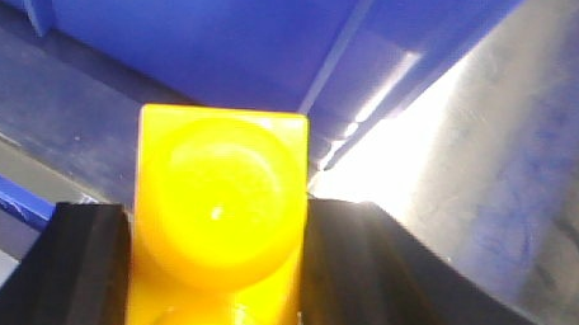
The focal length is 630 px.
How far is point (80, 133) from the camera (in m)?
0.22
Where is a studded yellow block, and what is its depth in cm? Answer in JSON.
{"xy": [219, 224], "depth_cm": 9.5}
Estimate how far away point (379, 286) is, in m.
0.09
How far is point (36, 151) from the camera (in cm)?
21.8
